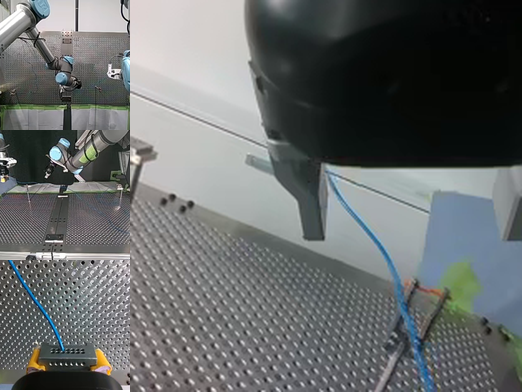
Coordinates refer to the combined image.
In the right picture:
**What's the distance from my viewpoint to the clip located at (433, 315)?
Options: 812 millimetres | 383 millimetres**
383 millimetres

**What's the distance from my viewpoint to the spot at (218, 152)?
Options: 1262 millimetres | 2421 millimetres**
1262 millimetres

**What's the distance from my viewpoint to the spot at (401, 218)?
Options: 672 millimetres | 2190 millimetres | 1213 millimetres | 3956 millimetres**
1213 millimetres

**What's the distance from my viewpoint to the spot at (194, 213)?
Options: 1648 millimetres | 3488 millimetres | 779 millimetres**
779 millimetres

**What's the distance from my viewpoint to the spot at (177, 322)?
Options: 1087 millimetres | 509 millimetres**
509 millimetres

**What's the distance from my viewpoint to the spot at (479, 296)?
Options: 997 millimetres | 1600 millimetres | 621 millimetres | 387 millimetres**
997 millimetres

